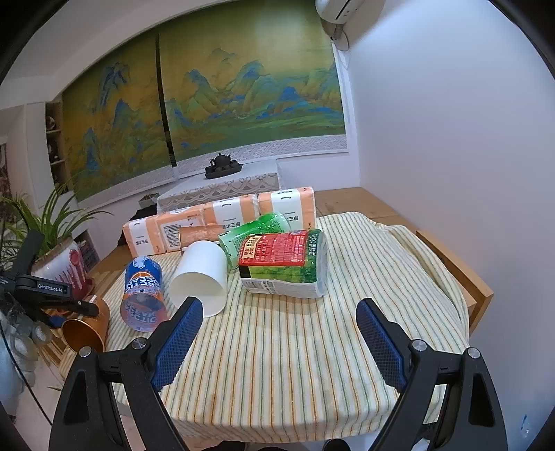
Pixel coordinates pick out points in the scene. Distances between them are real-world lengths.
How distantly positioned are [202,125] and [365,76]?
4.332 ft

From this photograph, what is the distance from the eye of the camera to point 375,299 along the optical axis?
0.794 feet

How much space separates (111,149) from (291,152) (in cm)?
174.6

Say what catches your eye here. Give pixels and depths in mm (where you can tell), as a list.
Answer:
- red-green pack [281, 264]: 234 mm
- green bottle [256, 229]

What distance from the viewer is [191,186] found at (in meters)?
1.141

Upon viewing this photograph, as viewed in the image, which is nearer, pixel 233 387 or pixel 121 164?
pixel 233 387

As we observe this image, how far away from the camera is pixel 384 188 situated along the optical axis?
4.419 feet

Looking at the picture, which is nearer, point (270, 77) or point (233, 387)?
point (233, 387)

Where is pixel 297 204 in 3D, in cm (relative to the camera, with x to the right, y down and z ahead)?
(3.7, -7.0, 41.4)

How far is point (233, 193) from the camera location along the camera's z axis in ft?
3.518

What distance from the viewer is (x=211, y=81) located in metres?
1.323

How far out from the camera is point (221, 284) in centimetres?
24.5

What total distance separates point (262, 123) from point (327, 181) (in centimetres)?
73.4

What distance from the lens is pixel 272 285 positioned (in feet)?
0.812

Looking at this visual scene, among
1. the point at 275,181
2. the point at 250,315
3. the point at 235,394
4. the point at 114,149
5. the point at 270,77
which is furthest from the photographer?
the point at 114,149

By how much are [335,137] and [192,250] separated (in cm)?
167.6

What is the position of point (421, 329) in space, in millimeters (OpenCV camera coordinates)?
(159, 99, 185)

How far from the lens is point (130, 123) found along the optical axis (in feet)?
4.550
